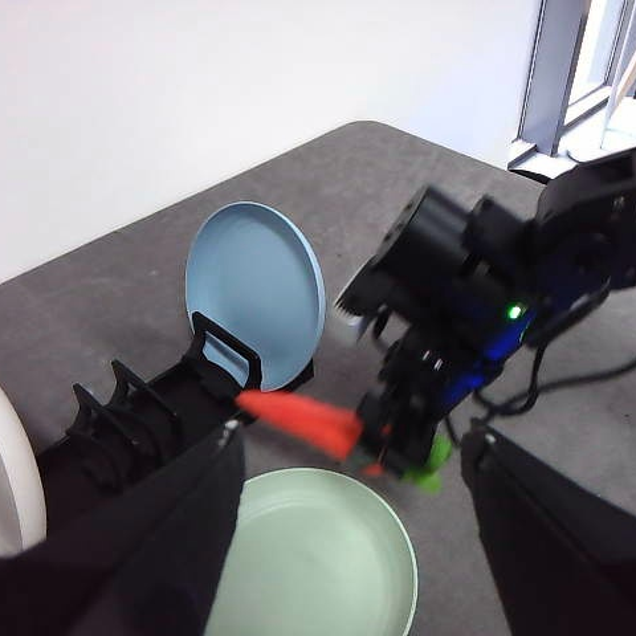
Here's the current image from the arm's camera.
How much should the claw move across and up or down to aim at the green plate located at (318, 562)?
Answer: left: 0.032 meters / down: 0.307 meters
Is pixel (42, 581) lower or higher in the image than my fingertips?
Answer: lower
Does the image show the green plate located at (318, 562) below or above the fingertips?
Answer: below
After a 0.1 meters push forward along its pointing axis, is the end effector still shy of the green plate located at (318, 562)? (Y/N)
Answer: Y
